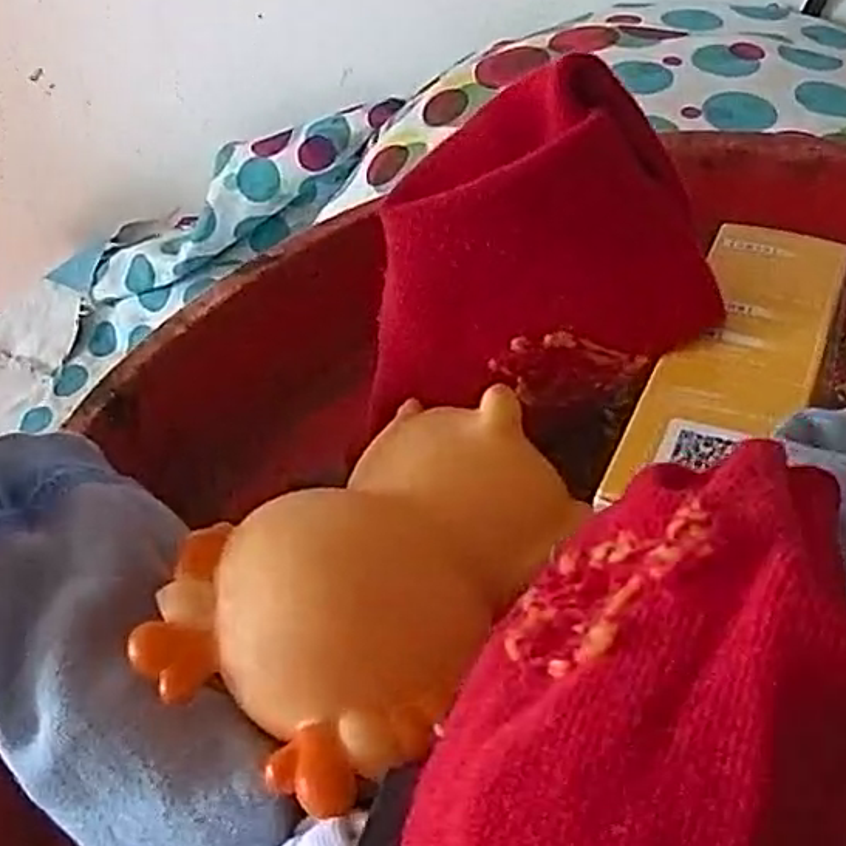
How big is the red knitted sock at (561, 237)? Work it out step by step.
True size ≈ 6.2 cm
Edges: (379, 330), (677, 180)
Apparent size = √((677 - 379)² + (330 - 180)²) = 334 px
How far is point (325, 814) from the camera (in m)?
0.135
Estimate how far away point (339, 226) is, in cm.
23.4
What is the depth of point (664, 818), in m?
0.076
